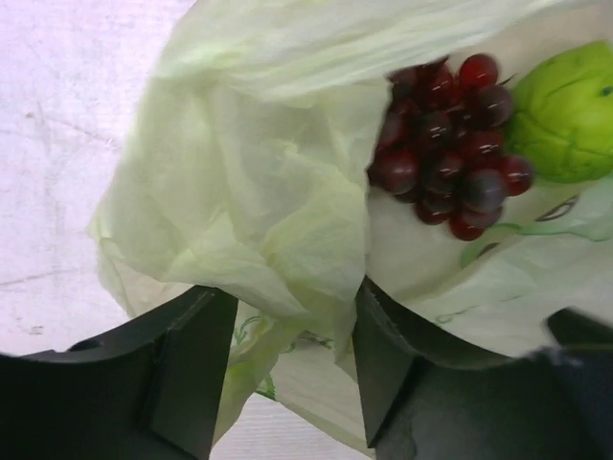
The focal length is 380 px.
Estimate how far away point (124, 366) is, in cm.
6.0
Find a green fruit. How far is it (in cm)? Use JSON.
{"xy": [565, 115], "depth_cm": 17.6}
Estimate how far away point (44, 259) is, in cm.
22.7
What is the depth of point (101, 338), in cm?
8.0
